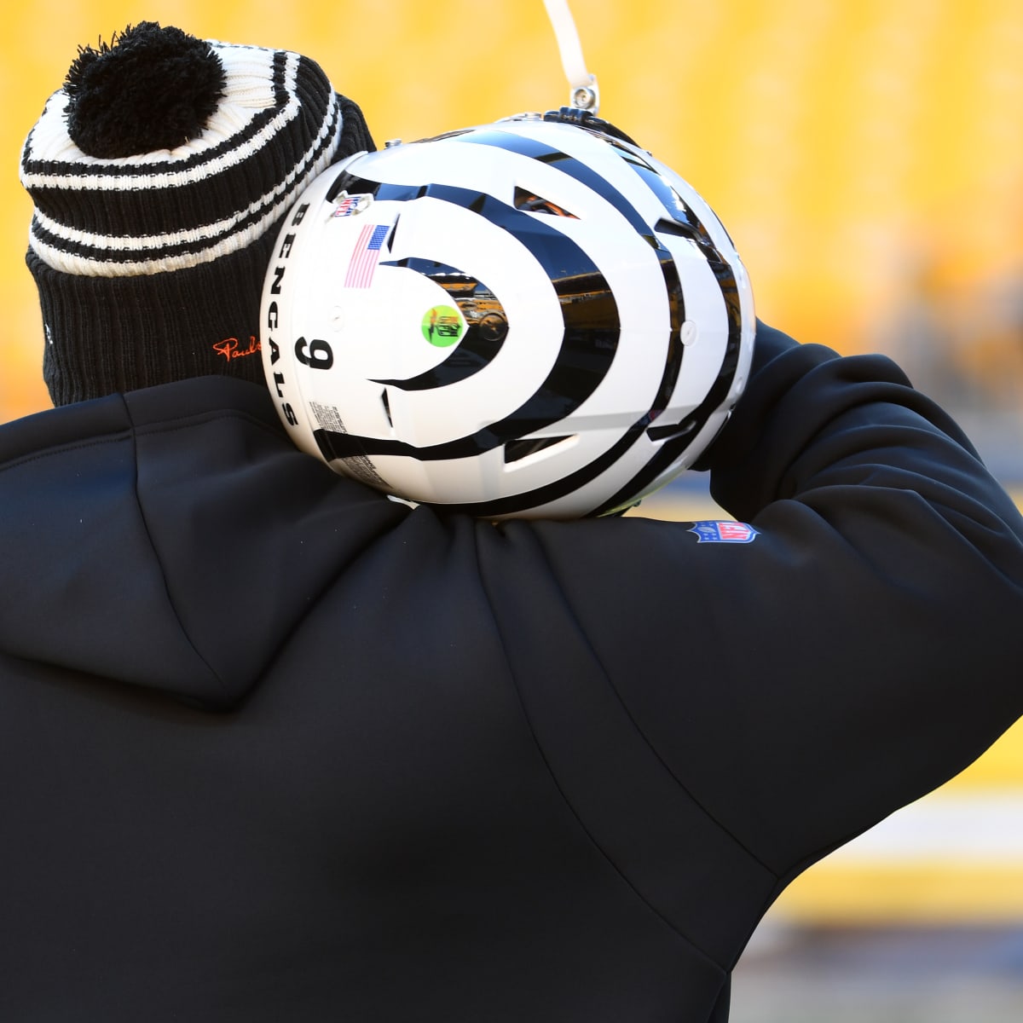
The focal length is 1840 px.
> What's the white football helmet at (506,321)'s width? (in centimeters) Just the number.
22.2
